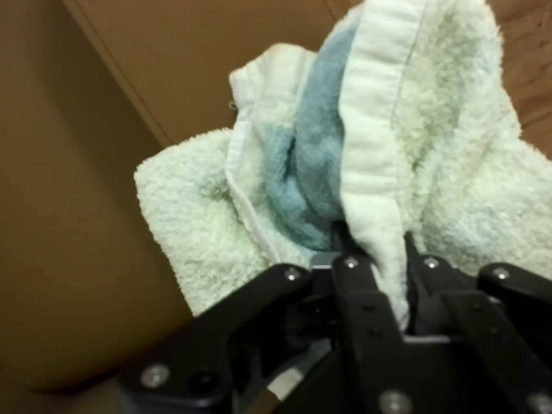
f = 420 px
Could you work out the distance between the cloth seen at 372,160 and the spot at 88,386? Spell it out.
Answer:
seventy centimetres
How long would a straight line from the spot at 75,130 to the spot at 199,87 be? Spell it out.
Answer:
thirty-one centimetres
Of the spot at 199,87 and the cloth seen at 372,160, which one is farther from the camera?
Answer:
the spot at 199,87
Tell me which of the spot at 75,130 and the spot at 513,261 sits nearer to the lens.
Answer:
the spot at 513,261
